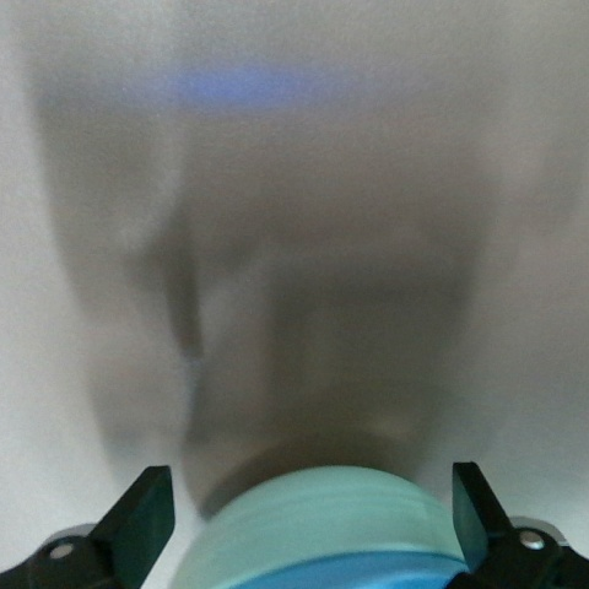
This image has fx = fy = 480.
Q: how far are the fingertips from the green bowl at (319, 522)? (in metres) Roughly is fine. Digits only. 0.02
